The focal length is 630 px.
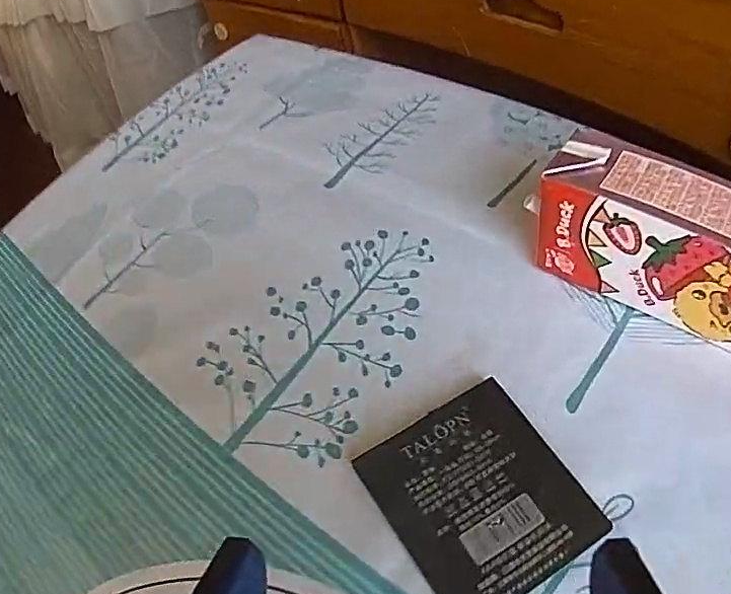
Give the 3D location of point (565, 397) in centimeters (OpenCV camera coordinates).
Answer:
(7.5, 3.7, 22.3)

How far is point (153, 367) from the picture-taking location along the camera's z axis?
0.27 meters

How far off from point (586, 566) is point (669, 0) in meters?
0.39

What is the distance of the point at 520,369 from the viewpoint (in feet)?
0.77

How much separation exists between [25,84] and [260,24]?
41.17 inches

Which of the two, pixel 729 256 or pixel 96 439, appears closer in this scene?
pixel 729 256

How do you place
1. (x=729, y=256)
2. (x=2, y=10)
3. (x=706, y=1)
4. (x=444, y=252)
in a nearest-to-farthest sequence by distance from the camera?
(x=729, y=256) < (x=444, y=252) < (x=706, y=1) < (x=2, y=10)

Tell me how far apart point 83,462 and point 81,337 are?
0.242 feet

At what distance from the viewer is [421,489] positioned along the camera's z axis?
21.0 cm

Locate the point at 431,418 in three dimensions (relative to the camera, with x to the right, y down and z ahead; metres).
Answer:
(0.024, 0.045, 0.227)

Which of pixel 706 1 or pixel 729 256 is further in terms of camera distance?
pixel 706 1

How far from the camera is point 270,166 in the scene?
350 millimetres

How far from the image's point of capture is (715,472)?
19.1cm

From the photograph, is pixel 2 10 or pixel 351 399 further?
pixel 2 10

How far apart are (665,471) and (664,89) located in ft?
1.14

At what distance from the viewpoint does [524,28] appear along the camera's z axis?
500 millimetres

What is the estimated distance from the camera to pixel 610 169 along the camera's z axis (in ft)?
0.73

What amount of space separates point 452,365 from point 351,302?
0.184 feet

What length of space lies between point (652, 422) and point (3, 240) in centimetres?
39.9

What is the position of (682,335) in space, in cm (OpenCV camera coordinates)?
(12.9, 1.3, 23.1)

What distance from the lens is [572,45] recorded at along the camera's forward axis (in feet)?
1.55

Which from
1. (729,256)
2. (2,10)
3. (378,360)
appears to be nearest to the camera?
(729,256)

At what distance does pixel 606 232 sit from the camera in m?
0.22
